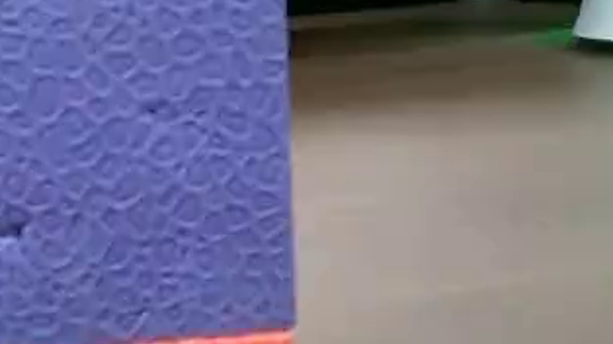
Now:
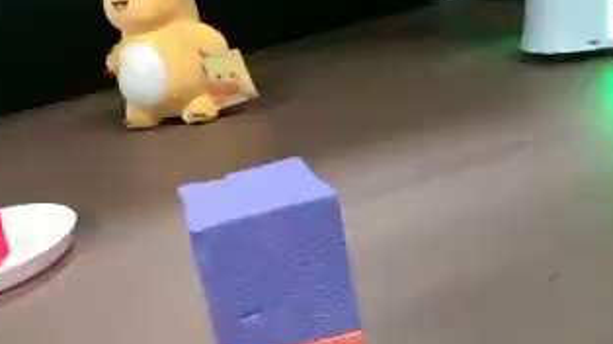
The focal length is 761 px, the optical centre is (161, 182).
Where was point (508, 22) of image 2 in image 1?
[554, 17]
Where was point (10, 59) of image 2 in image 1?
out of view
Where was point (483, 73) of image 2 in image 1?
[522, 56]
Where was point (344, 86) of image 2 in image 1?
[346, 55]
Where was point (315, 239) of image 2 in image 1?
[196, 37]
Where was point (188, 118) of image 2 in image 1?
hidden
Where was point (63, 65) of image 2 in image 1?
out of view
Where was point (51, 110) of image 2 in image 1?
hidden
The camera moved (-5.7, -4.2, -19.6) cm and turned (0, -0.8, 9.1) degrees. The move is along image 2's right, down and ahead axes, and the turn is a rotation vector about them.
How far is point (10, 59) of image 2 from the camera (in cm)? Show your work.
In image 1: out of view, so can't triangulate
Depth ~ 145.7 cm
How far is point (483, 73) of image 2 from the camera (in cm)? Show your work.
In image 1: (522, 56)
Lens distortion: small
Corrected for the turn = (522, 56) rotated by (0, 0.8, -9.1) degrees = (510, -2)
Disparity in y = -2 - 73 = -75 px
Pixels from centre = -2 - 182 = -184 px
Depth = (focal length * move down - pixels from centre * move ahead) / disparity = (761 * (-4.2) - (-184) * (-19.6)) / (-75) = (-3196.2 - 3606.4) / (-75) = -6802.6 / (-75) = 90.7 cm
